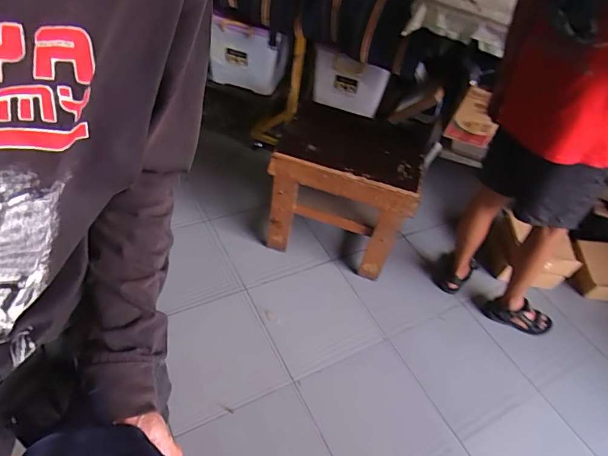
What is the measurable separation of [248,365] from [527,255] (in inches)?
40.91

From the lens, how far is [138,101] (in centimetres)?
29.7

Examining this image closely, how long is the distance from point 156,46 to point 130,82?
29 mm

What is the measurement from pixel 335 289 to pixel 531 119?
908 millimetres

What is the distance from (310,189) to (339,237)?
0.297 m

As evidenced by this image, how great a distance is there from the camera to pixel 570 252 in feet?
5.547

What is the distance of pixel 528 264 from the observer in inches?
57.55

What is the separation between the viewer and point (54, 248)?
1.148 feet

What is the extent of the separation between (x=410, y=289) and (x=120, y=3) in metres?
1.634

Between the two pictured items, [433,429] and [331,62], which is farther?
[331,62]

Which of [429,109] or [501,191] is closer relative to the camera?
[501,191]

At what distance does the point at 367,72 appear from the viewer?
1.659 meters

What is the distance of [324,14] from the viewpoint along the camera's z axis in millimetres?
1492

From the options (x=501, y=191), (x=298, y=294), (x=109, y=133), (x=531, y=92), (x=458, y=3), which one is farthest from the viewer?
(x=298, y=294)

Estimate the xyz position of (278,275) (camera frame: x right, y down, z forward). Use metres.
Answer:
(-0.101, 0.188, 1.644)

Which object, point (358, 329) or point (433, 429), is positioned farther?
point (358, 329)

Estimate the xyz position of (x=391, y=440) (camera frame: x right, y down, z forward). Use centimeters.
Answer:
(29.5, 71.7, 141.4)

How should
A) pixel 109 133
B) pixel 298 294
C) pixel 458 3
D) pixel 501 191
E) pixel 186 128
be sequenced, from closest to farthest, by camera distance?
pixel 109 133 < pixel 186 128 < pixel 458 3 < pixel 501 191 < pixel 298 294

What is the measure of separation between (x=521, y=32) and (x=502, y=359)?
109.0 cm

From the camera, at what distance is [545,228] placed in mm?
1323

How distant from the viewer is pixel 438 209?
5.843 ft

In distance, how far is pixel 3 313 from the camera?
357mm

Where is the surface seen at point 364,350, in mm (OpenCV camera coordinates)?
(227, 456, 1560)
